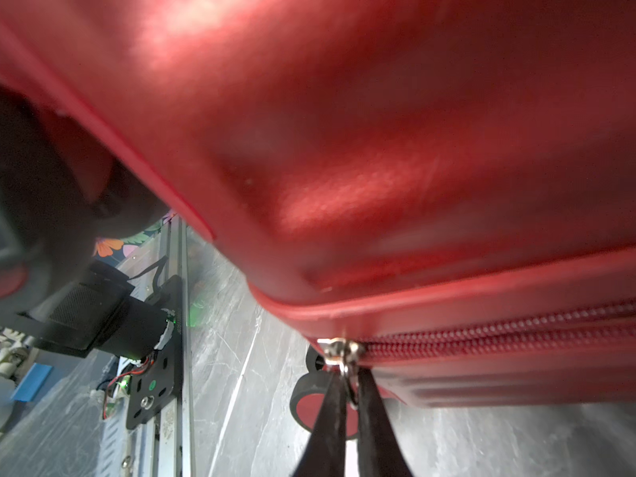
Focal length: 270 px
I need to know which of point (203, 398) and point (595, 418) is farther from the camera.
Point (203, 398).
Point (595, 418) from point (194, 175), distance? A rough figure will do.
23 cm.
If I'm looking through this camera, how far away is point (194, 175)? A rough figure will do.
5 cm.
